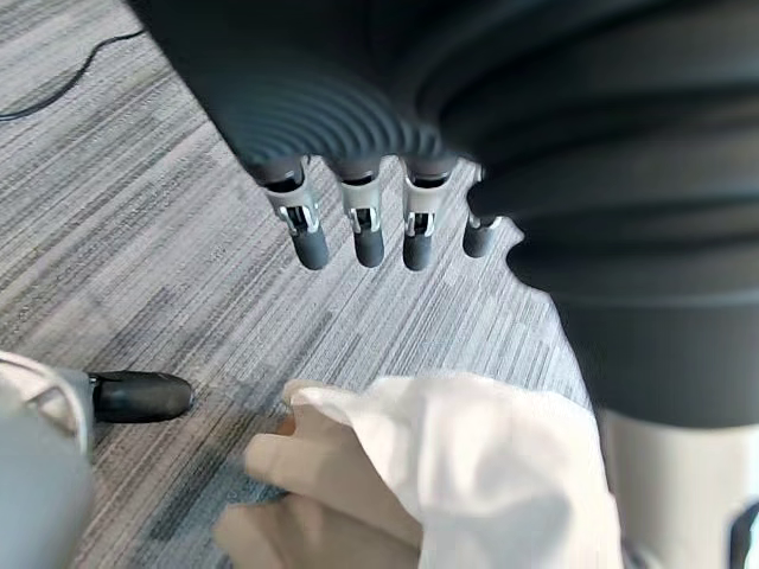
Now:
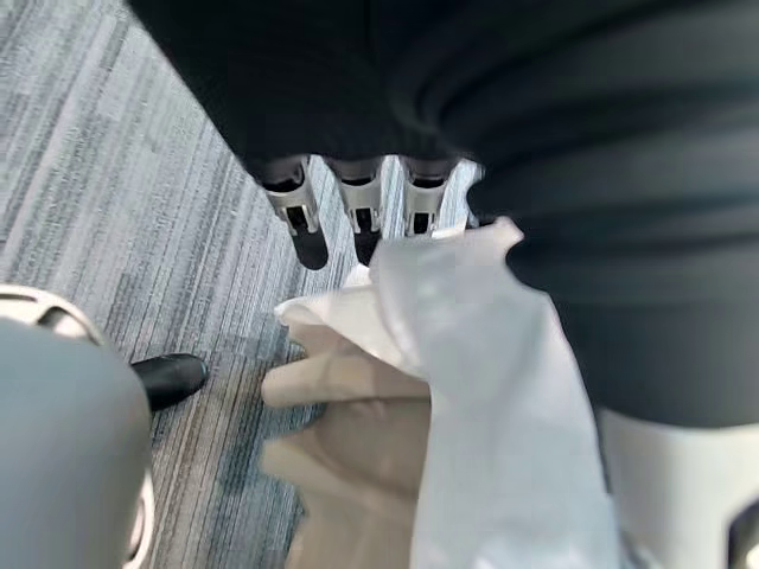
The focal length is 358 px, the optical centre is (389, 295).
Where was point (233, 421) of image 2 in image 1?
[192, 461]
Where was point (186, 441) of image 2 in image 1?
[140, 466]
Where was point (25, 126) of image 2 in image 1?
[144, 143]
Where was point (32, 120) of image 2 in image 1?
[154, 140]
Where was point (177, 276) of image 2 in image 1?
[208, 306]
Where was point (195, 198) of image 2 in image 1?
[255, 247]
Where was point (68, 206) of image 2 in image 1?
[146, 216]
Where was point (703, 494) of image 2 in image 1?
on the gripper
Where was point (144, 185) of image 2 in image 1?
[217, 221]
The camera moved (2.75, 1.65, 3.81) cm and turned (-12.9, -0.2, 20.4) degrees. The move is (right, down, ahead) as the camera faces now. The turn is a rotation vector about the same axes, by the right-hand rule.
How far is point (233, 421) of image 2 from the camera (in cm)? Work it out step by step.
In image 1: (192, 461)
Lens distortion: small
With the camera's turn undone = (192, 461) rotated by (12.9, 0.2, -20.4) degrees = (262, 423)
Shift in x = 262 - 233 = 29 px
Pixels from centre = 262 - 389 = -127 px
Depth = (focal length * move right - pixels from centre * move ahead) / shift = (358 * 2.75 - (-127) * 3.81) / 29 = (984.5 - (-483.87)) / 29 = 1468.37 / 29 = 50.6 cm
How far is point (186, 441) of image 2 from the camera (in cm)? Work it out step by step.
In image 1: (140, 466)
Lens distortion: small
With the camera's turn undone = (140, 466) rotated by (12.9, 0.2, -20.4) degrees = (220, 442)
Shift in x = 220 - 186 = 34 px
Pixels from centre = 220 - 389 = -169 px
Depth = (focal length * move right - pixels from centre * move ahead) / shift = (358 * 2.75 - (-169) * 3.81) / 34 = (984.5 - (-643.89)) / 34 = 1628.39 / 34 = 47.9 cm
